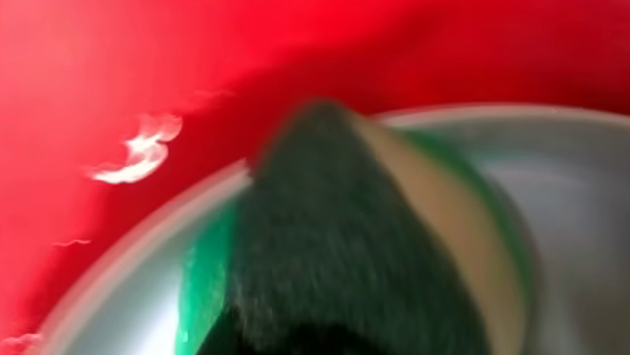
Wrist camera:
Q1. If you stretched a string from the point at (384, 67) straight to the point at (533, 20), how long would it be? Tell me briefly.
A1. 30 millimetres or so.

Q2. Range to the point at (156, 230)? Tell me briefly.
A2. Its depth is about 104 millimetres.

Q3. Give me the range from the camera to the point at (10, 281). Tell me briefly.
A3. The camera is 109 millimetres from the point at (10, 281).

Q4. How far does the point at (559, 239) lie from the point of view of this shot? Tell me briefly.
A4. Approximately 107 millimetres.

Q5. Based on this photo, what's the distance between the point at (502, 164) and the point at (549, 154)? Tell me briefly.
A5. Roughly 9 millimetres in a straight line.

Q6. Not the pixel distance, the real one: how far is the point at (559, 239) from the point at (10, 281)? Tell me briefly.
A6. My estimate is 113 millimetres.

